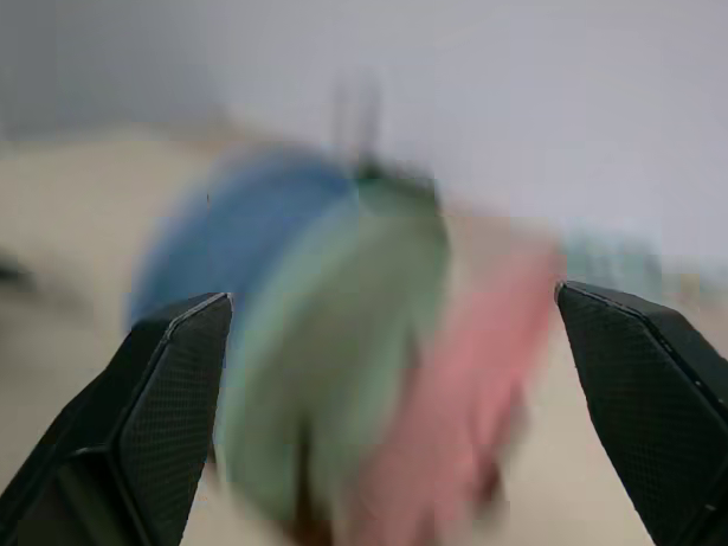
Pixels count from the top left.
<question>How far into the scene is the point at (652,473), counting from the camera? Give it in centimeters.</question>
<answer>Looks like 7.1 cm.</answer>
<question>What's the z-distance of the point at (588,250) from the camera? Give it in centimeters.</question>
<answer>That's 61.5 cm.</answer>
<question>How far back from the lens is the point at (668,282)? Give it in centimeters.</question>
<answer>About 55.9 cm from the camera.</answer>
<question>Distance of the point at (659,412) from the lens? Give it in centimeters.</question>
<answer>About 7.0 cm.</answer>
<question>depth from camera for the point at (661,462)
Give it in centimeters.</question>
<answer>Roughly 7.0 cm from the viewpoint.</answer>
